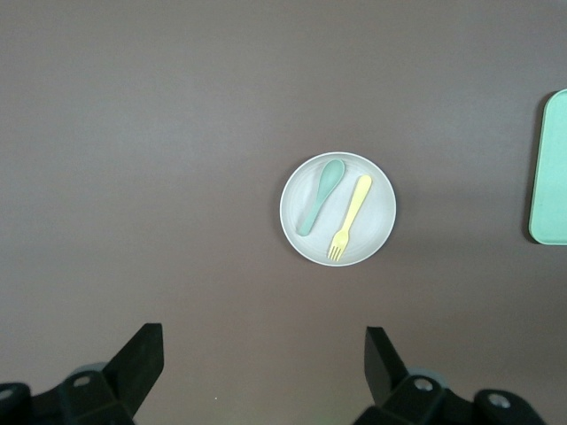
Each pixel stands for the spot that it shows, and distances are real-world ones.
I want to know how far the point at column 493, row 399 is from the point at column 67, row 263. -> Around 71.8 centimeters.
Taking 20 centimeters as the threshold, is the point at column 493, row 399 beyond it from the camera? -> No.
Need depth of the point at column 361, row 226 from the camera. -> Around 61.4 centimeters.
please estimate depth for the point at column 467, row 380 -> Around 65.7 centimeters.
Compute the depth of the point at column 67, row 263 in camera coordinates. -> Around 64.0 centimeters.
